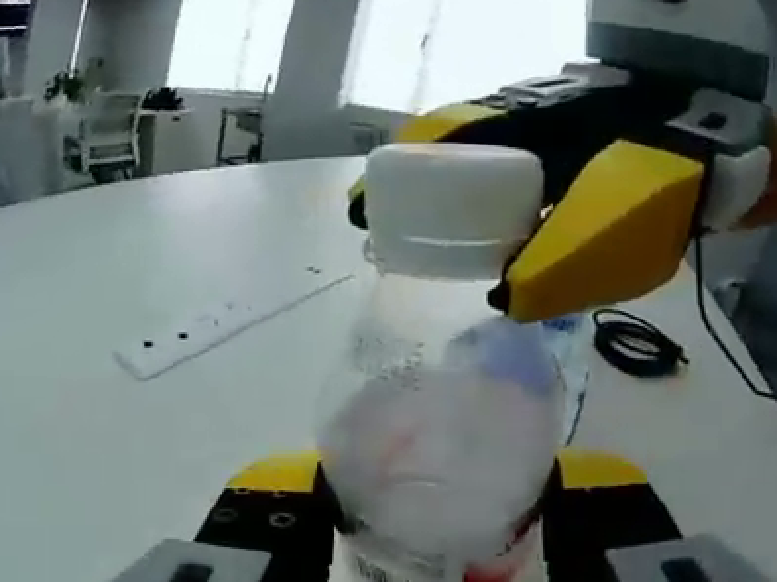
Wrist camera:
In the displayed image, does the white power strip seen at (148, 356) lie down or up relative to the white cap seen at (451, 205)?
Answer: down
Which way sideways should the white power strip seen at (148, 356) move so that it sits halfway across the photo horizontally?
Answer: right
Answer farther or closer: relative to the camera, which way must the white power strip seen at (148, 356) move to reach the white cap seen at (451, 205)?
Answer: closer
